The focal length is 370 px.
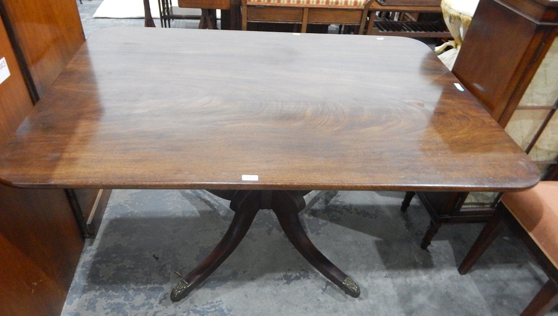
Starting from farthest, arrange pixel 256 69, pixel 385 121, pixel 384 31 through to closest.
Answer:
pixel 384 31
pixel 256 69
pixel 385 121

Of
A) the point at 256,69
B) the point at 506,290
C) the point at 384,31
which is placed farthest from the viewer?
the point at 384,31

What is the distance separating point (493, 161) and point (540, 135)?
637 mm

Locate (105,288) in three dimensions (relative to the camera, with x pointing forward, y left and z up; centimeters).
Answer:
(143, 68, -51)

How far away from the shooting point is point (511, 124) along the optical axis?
1.33m

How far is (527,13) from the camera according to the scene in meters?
1.07

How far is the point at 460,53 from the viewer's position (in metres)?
1.37

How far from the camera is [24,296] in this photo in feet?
3.63

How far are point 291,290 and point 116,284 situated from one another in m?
0.69

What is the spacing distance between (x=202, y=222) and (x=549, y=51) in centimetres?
148

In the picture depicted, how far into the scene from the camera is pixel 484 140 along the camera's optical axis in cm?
99

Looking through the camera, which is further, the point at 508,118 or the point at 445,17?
the point at 445,17

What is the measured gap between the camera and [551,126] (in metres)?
1.35

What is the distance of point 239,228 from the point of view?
1475mm

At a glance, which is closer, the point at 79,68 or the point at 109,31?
the point at 79,68

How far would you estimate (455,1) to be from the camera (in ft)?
4.91

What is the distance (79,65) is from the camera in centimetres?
118

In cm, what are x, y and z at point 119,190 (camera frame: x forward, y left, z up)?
(189, 82, -17)

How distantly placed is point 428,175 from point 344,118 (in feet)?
0.96

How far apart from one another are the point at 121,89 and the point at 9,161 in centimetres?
38

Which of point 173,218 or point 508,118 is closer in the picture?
point 508,118

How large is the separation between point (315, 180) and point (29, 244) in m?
0.93

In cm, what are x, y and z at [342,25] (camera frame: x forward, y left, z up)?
(306, -53, 111)
